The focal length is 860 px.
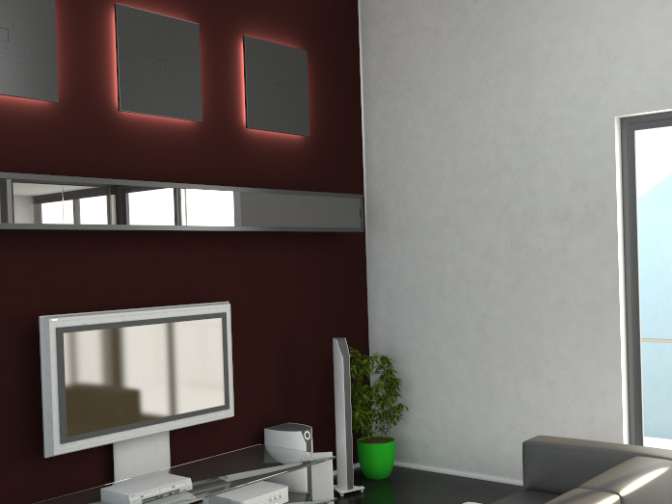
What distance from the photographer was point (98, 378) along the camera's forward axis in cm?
510

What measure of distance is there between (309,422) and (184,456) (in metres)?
1.27

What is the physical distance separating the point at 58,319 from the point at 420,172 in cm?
328

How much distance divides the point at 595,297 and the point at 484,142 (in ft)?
4.87

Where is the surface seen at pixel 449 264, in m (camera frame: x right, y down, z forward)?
(0.91, 0.10, 6.85)

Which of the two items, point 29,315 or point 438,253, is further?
point 438,253

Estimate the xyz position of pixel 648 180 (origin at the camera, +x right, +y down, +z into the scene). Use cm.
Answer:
(217, -50, 591)

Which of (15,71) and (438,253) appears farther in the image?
(438,253)

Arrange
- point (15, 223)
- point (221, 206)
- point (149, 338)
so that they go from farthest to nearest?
point (221, 206)
point (149, 338)
point (15, 223)

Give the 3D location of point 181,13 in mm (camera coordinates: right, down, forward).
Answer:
(-1056, -1631, 5928)

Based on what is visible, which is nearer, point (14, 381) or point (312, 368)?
point (14, 381)

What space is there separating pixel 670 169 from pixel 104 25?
3856 millimetres

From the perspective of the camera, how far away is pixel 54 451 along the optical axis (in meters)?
4.86

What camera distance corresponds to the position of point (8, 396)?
4.87 metres

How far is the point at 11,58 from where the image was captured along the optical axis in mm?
4903

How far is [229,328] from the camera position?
5912mm

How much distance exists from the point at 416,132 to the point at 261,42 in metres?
1.48

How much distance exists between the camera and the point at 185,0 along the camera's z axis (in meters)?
5.96

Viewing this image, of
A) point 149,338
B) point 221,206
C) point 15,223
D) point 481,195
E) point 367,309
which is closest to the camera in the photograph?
point 15,223

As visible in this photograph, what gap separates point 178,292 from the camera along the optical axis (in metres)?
5.83

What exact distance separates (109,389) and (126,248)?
930 mm

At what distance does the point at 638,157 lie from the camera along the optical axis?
5.95 m

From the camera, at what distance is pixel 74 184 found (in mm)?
4911
